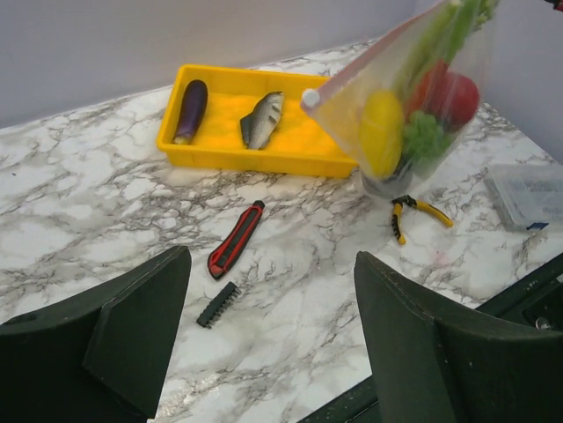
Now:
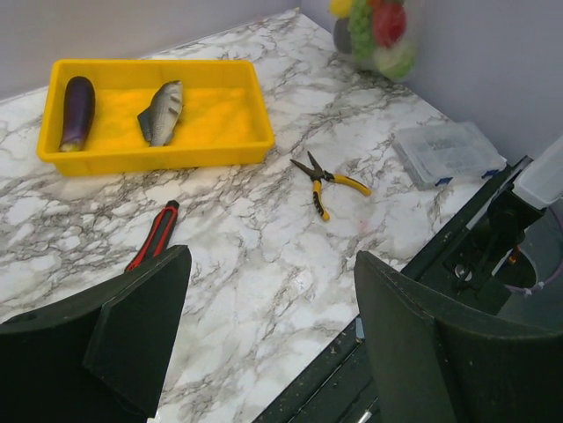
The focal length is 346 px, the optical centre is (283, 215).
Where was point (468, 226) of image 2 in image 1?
[559, 279]
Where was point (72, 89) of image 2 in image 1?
[190, 90]
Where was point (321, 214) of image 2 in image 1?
[397, 237]
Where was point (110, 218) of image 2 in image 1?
[203, 208]
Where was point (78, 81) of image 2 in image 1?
[196, 84]
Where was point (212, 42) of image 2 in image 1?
[316, 58]
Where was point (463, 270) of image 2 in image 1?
[546, 325]
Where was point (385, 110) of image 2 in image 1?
[482, 142]
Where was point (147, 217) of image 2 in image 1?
[235, 212]
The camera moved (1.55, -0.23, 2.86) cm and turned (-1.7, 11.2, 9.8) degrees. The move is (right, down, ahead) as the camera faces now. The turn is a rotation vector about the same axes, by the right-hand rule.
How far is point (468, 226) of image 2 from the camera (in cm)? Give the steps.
Same point in image 1: (559, 279)
Lens distortion: small
Without the rotation = (559, 279) rotated by (1.7, -11.2, -9.8) degrees = (467, 225)
Parallax in x = 467 - 468 = -1 px, too small to triangulate
Depth by eye: about 65.2 cm
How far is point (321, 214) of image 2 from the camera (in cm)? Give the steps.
Same point in image 1: (397, 237)
Lens distortion: small
Without the rotation = (397, 237) rotated by (1.7, -11.2, -9.8) degrees = (327, 213)
Parallax in x = 327 - 321 = 6 px, too small to triangulate
Depth by eye: about 60.0 cm
